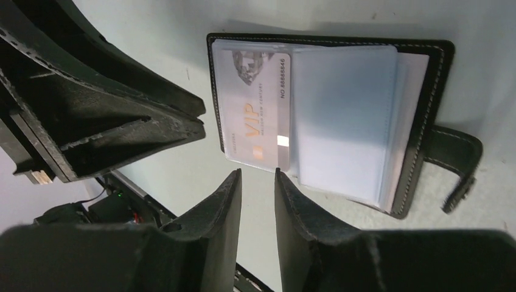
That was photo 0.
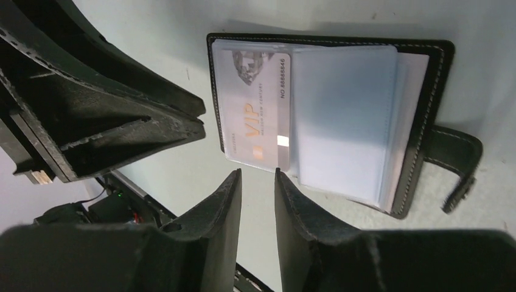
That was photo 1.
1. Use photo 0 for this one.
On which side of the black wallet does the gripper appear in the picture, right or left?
left
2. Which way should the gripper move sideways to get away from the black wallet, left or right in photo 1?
left
